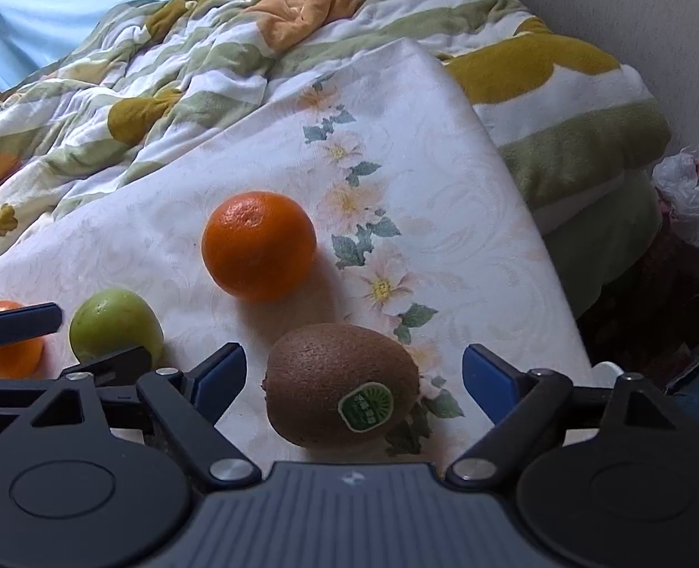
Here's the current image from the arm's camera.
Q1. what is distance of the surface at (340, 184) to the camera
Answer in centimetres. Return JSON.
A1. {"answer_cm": 23.5}

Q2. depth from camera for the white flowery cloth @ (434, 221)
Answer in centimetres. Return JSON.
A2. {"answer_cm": 20.7}

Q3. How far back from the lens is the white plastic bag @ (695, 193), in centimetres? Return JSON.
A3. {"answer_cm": 43.2}

